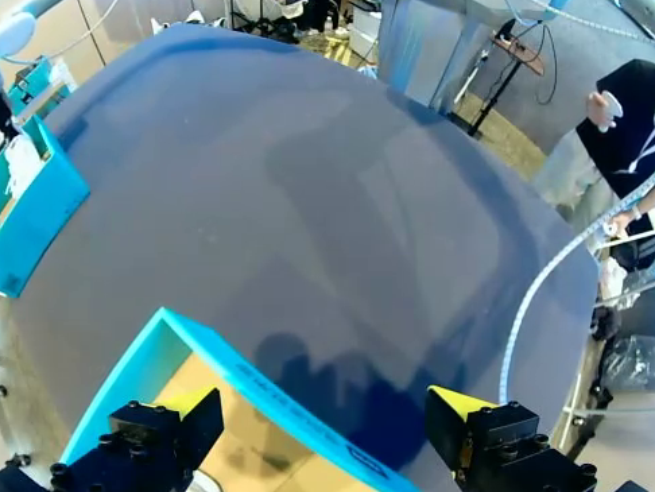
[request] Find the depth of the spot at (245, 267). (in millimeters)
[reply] It's roughly 398 millimeters from the lens.
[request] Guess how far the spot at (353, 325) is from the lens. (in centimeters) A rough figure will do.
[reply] It's roughly 38 centimeters from the lens.
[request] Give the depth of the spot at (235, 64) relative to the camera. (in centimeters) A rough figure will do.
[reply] Depth: 62 centimeters.
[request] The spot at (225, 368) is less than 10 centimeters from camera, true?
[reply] No.
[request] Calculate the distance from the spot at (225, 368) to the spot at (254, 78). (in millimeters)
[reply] Estimated: 640 millimeters.
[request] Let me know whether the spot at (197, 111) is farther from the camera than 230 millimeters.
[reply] Yes.
